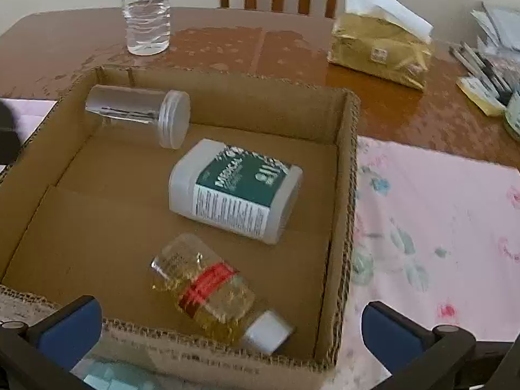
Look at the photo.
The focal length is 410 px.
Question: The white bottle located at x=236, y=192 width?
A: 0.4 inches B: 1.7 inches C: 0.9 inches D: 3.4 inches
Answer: D: 3.4 inches

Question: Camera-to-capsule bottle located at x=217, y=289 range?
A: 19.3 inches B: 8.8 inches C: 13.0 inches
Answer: B: 8.8 inches

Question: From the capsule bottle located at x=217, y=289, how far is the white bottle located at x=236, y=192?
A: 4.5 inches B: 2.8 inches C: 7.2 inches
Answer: B: 2.8 inches

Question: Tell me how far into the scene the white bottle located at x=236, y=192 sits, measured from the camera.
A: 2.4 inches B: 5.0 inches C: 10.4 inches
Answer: C: 10.4 inches

